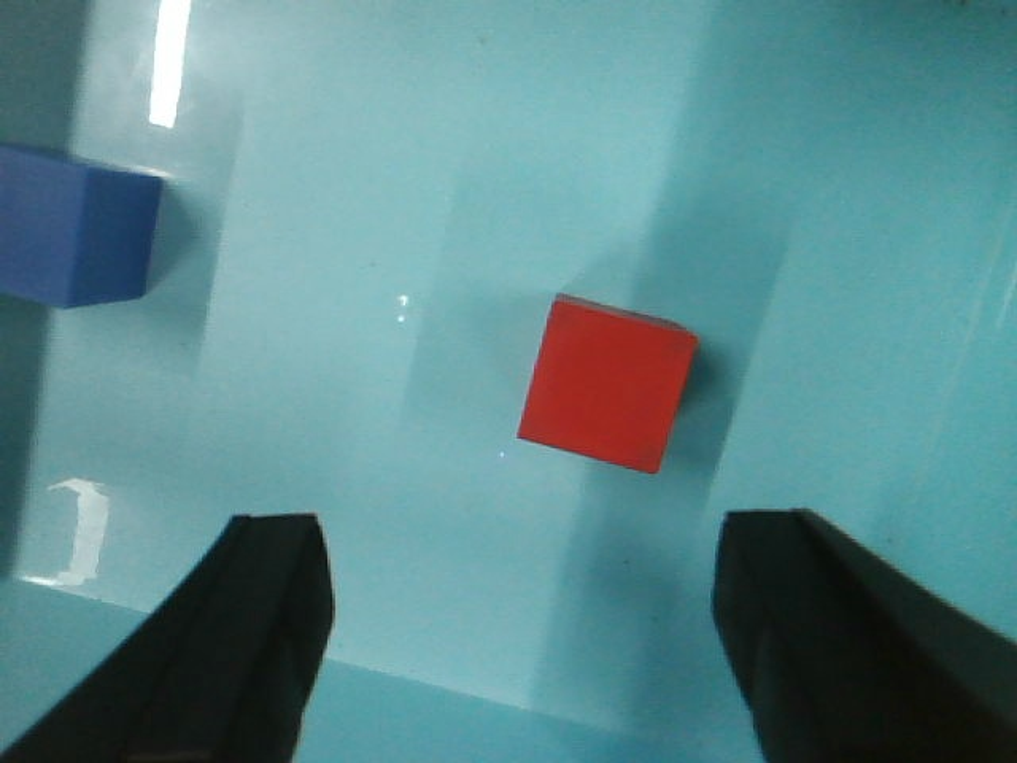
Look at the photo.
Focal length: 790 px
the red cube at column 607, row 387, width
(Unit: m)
0.035 m

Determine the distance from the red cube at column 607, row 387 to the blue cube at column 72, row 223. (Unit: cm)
13.8 cm

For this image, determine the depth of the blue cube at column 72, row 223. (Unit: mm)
196 mm

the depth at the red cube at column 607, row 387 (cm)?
18.6 cm

